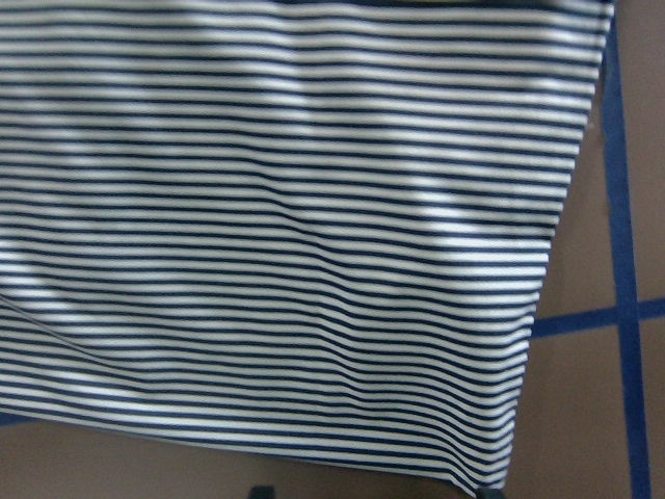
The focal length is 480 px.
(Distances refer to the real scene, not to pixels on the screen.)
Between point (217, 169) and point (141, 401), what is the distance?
136 mm

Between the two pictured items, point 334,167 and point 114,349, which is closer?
point 334,167

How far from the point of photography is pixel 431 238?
0.736ft

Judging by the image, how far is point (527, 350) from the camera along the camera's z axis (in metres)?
0.250

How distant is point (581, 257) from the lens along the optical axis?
238 millimetres

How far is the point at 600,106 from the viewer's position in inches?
8.86

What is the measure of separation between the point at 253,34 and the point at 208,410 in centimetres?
19.3

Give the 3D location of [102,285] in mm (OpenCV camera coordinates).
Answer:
(-122, 20, 252)

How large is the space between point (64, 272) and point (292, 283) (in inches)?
4.78

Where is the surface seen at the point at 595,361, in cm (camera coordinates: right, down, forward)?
(13.5, 5.8, 24.8)

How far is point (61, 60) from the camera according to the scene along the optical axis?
0.742 feet

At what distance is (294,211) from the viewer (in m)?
0.231

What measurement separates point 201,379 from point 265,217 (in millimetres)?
98

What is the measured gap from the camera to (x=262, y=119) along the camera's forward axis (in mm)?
224

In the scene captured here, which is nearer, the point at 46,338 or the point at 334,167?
the point at 334,167

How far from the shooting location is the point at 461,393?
240mm

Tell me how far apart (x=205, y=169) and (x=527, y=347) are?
0.180 metres

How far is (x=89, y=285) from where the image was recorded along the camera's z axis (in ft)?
0.831

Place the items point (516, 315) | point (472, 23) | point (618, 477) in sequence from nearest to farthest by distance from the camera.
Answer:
point (472, 23) → point (516, 315) → point (618, 477)

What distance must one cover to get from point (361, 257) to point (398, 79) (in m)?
0.083

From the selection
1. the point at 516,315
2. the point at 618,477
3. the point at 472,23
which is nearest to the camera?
the point at 472,23

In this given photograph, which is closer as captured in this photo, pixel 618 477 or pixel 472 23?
pixel 472 23

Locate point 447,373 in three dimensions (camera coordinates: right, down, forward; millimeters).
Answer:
(57, 63, 241)
